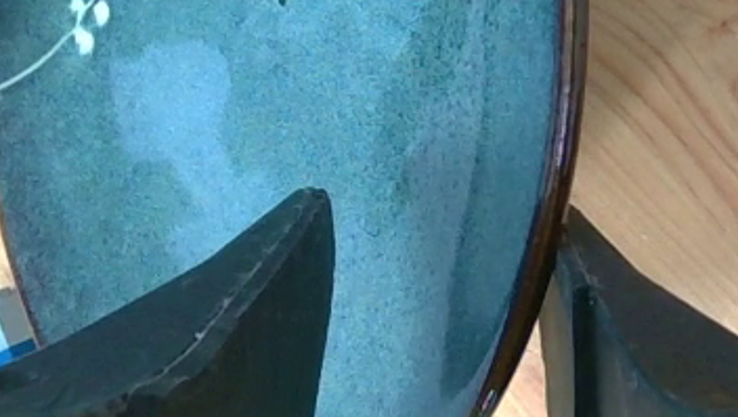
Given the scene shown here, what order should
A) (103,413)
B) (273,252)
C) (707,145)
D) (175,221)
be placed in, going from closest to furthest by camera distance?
(103,413)
(273,252)
(707,145)
(175,221)

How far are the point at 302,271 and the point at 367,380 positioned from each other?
0.052 m

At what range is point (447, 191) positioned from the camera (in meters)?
0.153

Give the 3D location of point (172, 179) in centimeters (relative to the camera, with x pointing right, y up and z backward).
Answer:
(-4.7, 0.8, -22.7)

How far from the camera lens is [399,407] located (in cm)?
16.1

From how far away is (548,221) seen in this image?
0.121 m

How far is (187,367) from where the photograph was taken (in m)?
0.082

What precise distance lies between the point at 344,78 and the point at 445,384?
0.204ft

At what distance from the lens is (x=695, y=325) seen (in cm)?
8.9

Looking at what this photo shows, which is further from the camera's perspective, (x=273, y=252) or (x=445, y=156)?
(x=445, y=156)

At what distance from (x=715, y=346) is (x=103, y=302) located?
0.189 m

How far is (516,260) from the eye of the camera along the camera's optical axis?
0.439ft

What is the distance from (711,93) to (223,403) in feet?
0.458

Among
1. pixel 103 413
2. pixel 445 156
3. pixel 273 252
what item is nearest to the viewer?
pixel 103 413

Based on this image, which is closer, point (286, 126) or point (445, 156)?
point (445, 156)

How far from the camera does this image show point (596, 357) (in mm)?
81

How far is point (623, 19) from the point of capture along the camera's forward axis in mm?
196

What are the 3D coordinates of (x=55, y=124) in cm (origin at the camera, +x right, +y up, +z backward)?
(-8.5, 2.4, -25.5)

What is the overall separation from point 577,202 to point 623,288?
0.123 metres

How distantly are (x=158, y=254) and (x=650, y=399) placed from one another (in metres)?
0.179

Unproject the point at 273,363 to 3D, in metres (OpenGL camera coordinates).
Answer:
(-0.011, -0.018, -0.109)

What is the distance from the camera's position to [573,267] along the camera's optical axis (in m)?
0.107

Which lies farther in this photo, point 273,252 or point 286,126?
point 286,126
